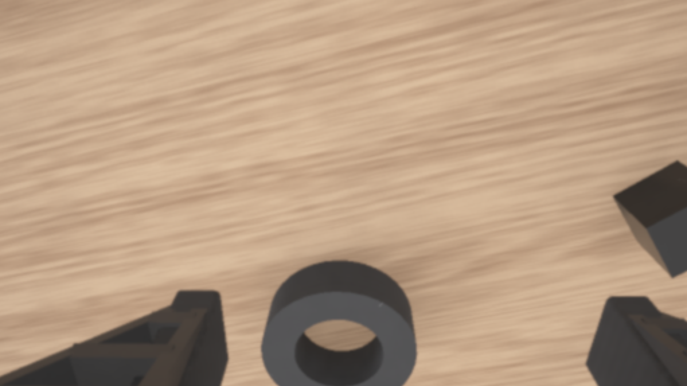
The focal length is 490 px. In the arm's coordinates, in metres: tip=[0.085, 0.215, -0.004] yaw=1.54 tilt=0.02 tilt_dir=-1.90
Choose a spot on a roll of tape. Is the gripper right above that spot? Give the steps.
Roll of tape: pixel (335, 367)
Spot straight below the gripper: (390, 177)
Error right in the picture ≈ -0.018 m
Error up in the picture ≈ -0.078 m
Picture right, in the arm's axes = (cos(yaw), sin(yaw)) = (cos(1.54), sin(1.54)) = (0.031, 1.000)
Picture up, in the arm's axes = (-sin(yaw), cos(yaw)) = (-1.000, 0.031)
Move = error right × picture right + error up × picture up = -0.018 × (0.031, 1.000) + (-0.078) × (-1.000, 0.031) = (0.077, -0.020) m
Target = tip + move = (0.085, 0.215) + (0.077, -0.020) = (0.162, 0.195) m
Distance to move = √(0.077² + (-0.020)²) = 0.080 m
Lined up (within 0.02 m)? 0.080 ≥ 0.02, so no
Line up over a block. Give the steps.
Block: pixel (679, 218)
Spot straight below the gripper: (390, 177)
Error right in the picture ≈ 0.084 m
Error up in the picture ≈ -0.001 m
Picture right, in the arm's axes = (cos(yaw), sin(yaw)) = (cos(1.54), sin(1.54)) = (0.031, 1.000)
Picture up, in the arm's axes = (-sin(yaw), cos(yaw)) = (-1.000, 0.031)
Move = error right × picture right + error up × picture up = 0.084 × (0.031, 1.000) + (-0.001) × (-1.000, 0.031) = (0.004, 0.084) m
Target = tip + move = (0.085, 0.215) + (0.004, 0.084) = (0.089, 0.299) m
Distance to move = √(0.004² + 0.084²) = 0.084 m
Lined up before the move (within 0.02 m)? 0.084 ≥ 0.02, so no
